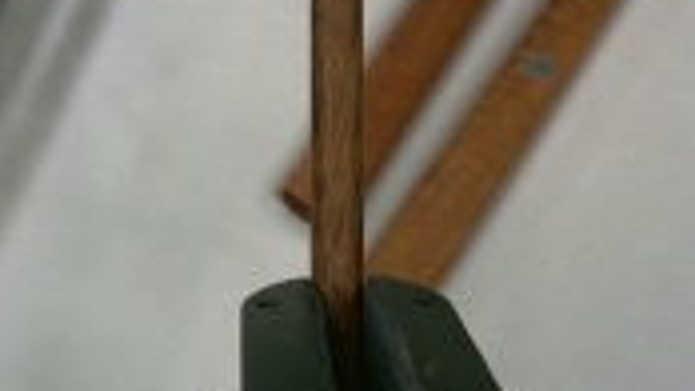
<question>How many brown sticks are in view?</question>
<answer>There are three brown sticks in view.</answer>
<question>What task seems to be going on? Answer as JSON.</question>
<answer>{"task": "handling brown wooden sticks with a gripper"}</answer>
<question>Is the gap between the camera and the spot at 257,93 smaller than 0.4 metres?</question>
<answer>yes</answer>
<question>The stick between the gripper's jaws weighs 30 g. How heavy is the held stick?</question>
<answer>The held stick weighs 30 g.</answer>
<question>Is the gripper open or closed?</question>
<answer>The gripper is closed around something thin.</answer>
<question>What's nearer the camera in this picture, the chopstick @ 337,69 or the spot at 161,57?</question>
<answer>chopstick @ 337,69</answer>
<question>Camera-to-spot at 253,25 range? (Unit: m) Number only.</question>
<answer>0.200</answer>
